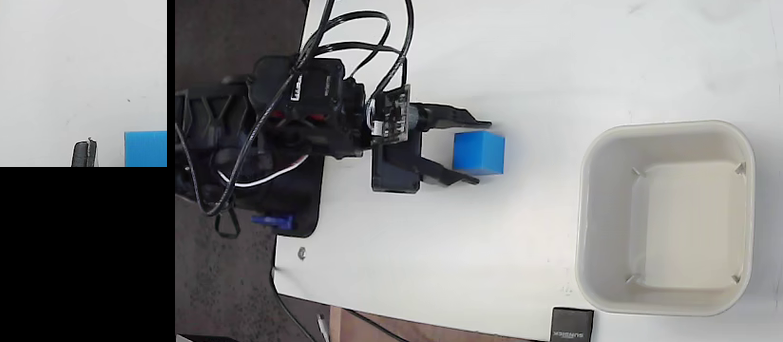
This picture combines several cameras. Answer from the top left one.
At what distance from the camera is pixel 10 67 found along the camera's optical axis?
0.162m

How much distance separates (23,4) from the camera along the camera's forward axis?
168 millimetres

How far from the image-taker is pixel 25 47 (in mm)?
163

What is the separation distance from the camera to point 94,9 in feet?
0.537

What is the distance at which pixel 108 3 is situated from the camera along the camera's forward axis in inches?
6.44

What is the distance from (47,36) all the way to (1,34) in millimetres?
18

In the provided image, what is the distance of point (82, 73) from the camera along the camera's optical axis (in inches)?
6.21

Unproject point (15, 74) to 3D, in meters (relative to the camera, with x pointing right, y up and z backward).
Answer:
(-0.025, 0.003, -0.161)

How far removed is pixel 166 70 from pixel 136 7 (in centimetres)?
2.6

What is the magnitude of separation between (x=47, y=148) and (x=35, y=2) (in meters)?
0.055

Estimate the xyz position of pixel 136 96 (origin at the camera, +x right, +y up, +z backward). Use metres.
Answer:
(0.018, -0.005, -0.153)

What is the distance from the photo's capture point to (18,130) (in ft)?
0.509

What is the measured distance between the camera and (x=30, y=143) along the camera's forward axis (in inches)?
6.03

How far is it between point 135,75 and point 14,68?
43 mm

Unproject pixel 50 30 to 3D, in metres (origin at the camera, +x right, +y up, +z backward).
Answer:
(-0.012, 0.019, -0.163)

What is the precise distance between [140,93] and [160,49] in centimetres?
1.7

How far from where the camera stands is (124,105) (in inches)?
6.02
